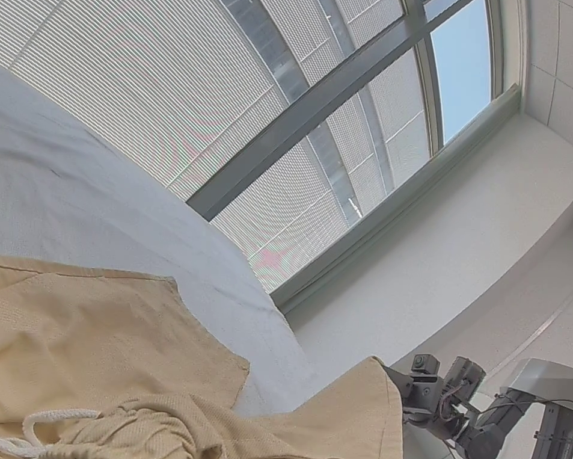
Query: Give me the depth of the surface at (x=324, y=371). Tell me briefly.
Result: The surface at (x=324, y=371) has a depth from the camera of 200.3 centimeters.
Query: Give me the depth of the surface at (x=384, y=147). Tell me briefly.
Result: The surface at (x=384, y=147) has a depth from the camera of 207.3 centimeters.
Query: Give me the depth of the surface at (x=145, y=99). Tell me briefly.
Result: The surface at (x=145, y=99) has a depth from the camera of 113.8 centimeters.
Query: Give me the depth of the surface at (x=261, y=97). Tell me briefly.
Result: The surface at (x=261, y=97) has a depth from the camera of 147.4 centimeters.
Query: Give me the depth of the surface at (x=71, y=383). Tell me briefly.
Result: The surface at (x=71, y=383) has a depth from the camera of 17.1 centimeters.
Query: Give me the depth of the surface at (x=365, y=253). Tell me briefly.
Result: The surface at (x=365, y=253) has a depth from the camera of 229.2 centimeters.
